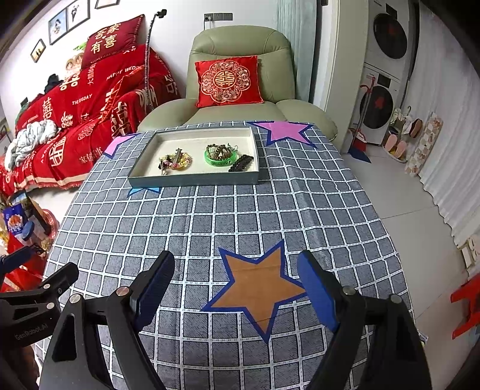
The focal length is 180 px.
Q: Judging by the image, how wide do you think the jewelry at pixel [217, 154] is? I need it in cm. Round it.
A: 8 cm.
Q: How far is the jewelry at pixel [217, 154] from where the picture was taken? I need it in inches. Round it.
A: 17 in.
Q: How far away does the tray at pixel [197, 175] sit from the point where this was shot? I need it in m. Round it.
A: 0.36 m.
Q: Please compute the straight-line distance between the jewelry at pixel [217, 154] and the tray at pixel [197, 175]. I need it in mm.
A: 94 mm.
